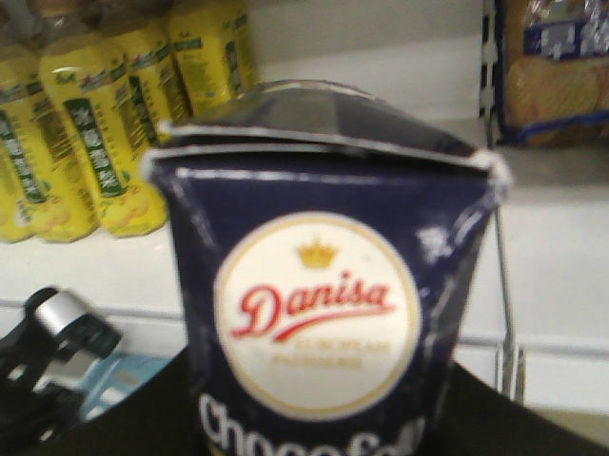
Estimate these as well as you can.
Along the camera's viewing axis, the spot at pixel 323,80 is 57.9 cm out.
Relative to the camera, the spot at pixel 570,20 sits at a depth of 40.2 cm.
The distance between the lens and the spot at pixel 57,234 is 46.2 cm.
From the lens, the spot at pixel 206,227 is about 6.6 cm away.
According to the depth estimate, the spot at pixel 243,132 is 7.0 cm from the camera.
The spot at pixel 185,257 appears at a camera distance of 7.0 cm.
